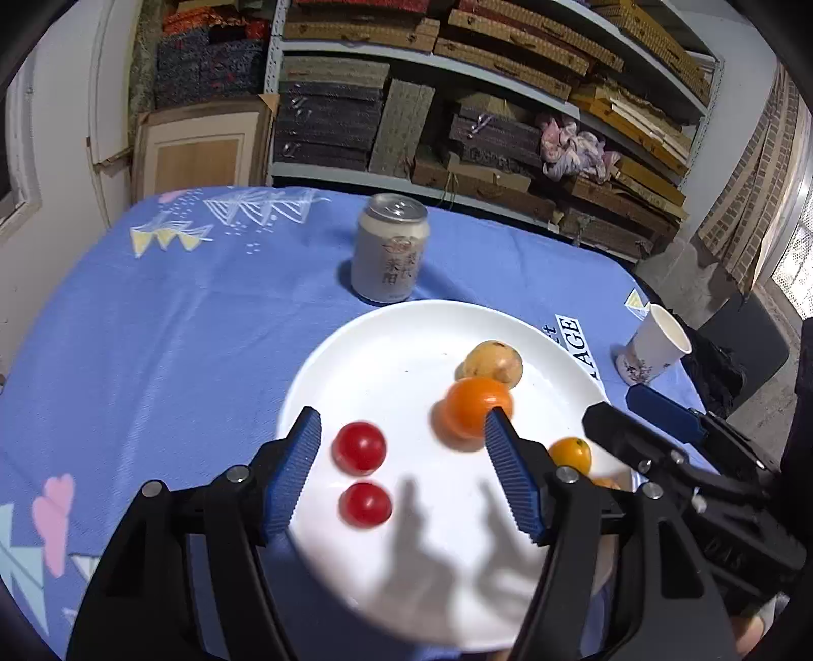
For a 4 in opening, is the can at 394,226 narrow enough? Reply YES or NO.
YES.

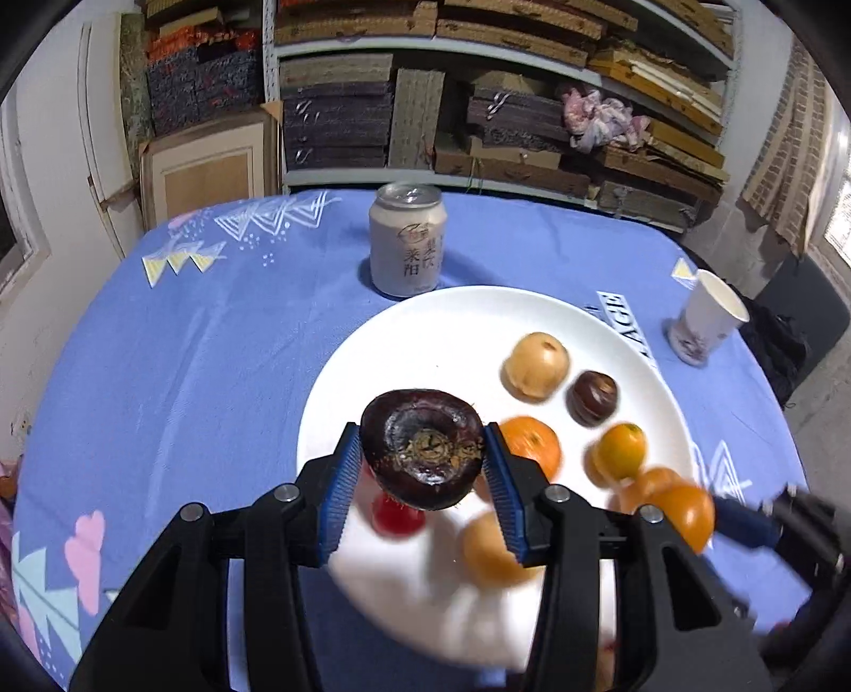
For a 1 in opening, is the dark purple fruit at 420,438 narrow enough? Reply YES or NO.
NO.

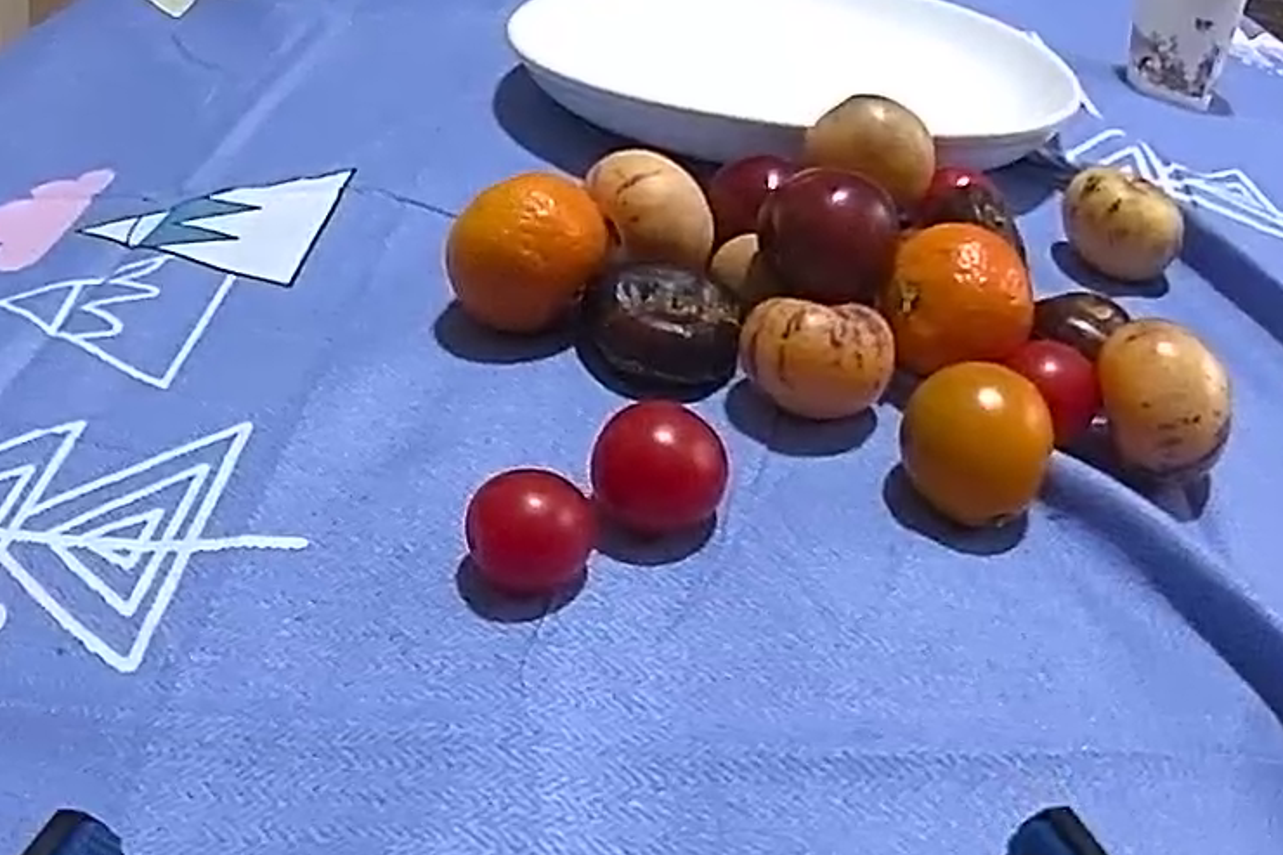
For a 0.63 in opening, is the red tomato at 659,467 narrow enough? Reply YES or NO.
NO.

